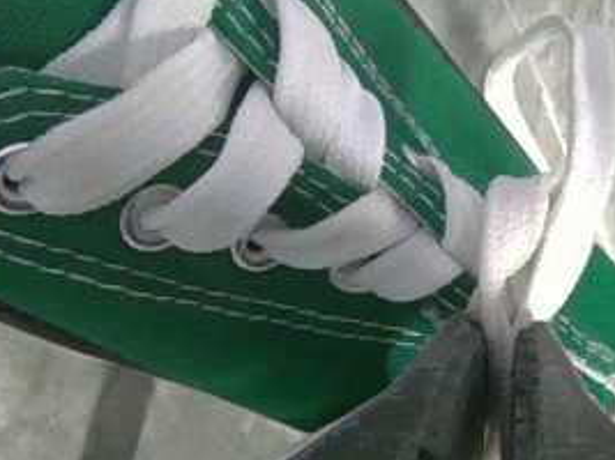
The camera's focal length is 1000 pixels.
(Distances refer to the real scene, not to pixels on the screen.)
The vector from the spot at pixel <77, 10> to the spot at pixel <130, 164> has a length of 20mm.
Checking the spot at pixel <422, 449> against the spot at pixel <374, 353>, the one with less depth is the spot at pixel <422, 449>.
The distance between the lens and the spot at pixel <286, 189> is 142mm.
